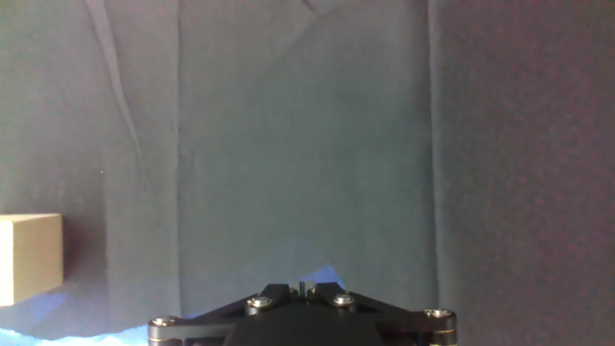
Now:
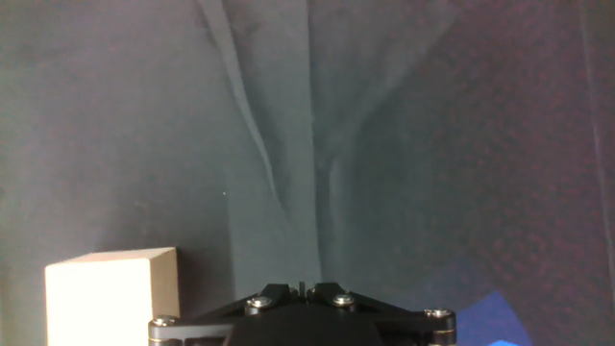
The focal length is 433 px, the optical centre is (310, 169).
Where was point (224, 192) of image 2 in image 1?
[101, 171]
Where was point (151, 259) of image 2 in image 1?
[14, 222]
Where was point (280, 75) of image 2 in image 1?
[152, 72]
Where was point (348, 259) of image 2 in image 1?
[201, 233]
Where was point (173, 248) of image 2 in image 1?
[57, 215]
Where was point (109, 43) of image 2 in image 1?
[16, 42]
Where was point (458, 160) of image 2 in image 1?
[302, 152]
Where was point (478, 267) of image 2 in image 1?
[312, 247]
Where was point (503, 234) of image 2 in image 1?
[337, 219]
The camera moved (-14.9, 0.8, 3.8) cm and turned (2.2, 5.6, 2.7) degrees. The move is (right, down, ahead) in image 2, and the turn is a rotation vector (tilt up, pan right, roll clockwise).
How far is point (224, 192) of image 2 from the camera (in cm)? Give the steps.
Match in image 1: (101, 171)
Lens distortion: small
Corrected for the turn = (101, 171) rotated by (-2.2, -5.6, -2.7) degrees = (46, 200)
Parallax in x = 46 − 224 = -178 px
Pixels from centre = 46 − 310 = -264 px
Depth = (focal length × move right − pixels from centre × move ahead) ÷ parallax = (433 × (-14.9) − (-264) × 3.8) ÷ (-178) = (-6451.7 − (-1003.2)) ÷ (-178) = -5448.5 ÷ (-178) = 30.6 cm
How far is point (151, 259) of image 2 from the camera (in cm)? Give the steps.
Match in image 1: (14, 222)
Lens distortion: small
Corrected for the turn = (14, 222) rotated by (-2.2, -5.6, -2.7) degrees = (-51, 260)
Parallax in x = -51 − 151 = -202 px
Pixels from centre = -51 − 310 = -361 px
Depth = (focal length × move right − pixels from centre × move ahead) ÷ parallax = (433 × (-14.9) − (-361) × 3.8) ÷ (-202) = (-6451.7 − (-1371.8)) ÷ (-202) = -5079.9 ÷ (-202) = 25.1 cm
